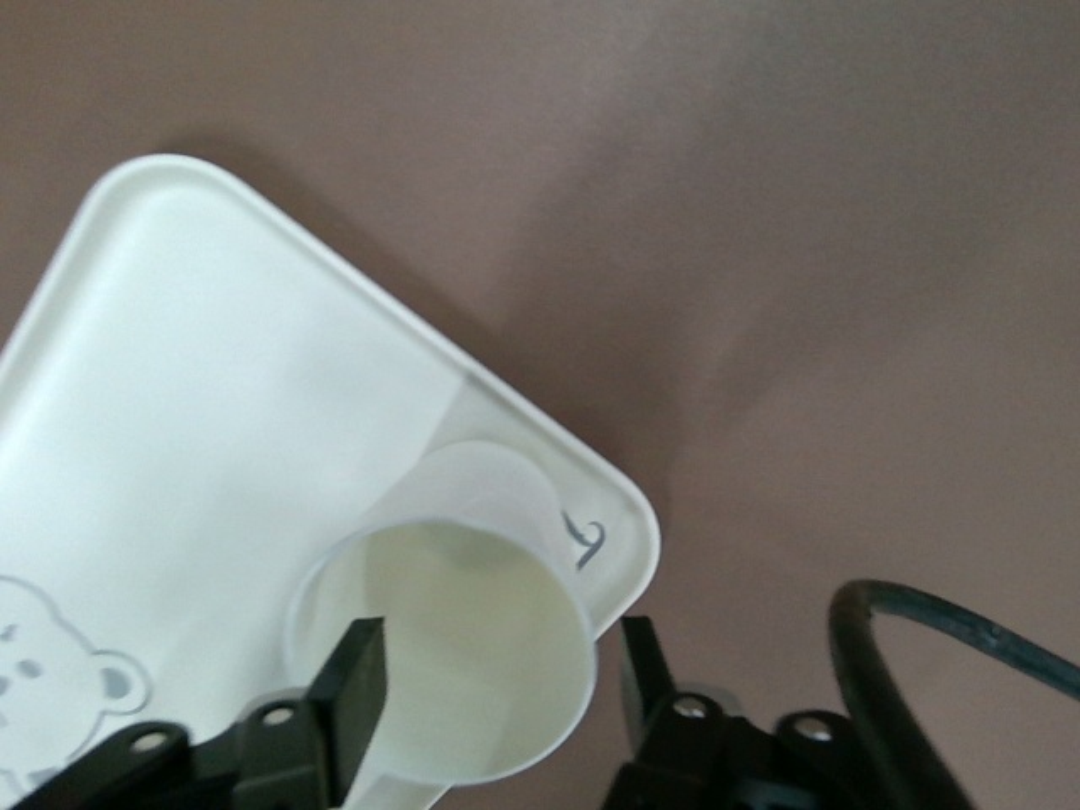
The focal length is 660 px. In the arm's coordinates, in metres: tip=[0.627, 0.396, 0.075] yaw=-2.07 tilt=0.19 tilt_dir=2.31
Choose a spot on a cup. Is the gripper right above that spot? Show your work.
Cup: at (459, 556)
Going straight down, the gripper lands at: (524, 510)
Offset right in the picture ≈ -0.023 m
Offset up in the picture ≈ -0.015 m
Picture right, in the arm's axes = (cos(yaw), sin(yaw)) = (cos(-2.07), sin(-2.07)) = (-0.479, -0.878)
Picture up, in the arm's axes = (-sin(yaw), cos(yaw)) = (0.878, -0.479)
Move = offset right * picture right + offset up * picture up = -0.023 * (-0.479, -0.878) + (-0.015) * (0.878, -0.479) = (-0.002, 0.027) m
New position = tip + move = (0.627, 0.396) + (-0.002, 0.027) = (0.625, 0.423) m
Length of the move = sqrt((-0.002)^2 + 0.027^2) = 0.027 m
Lined up (within 0.02 m)? 0.027 >= 0.02, so no
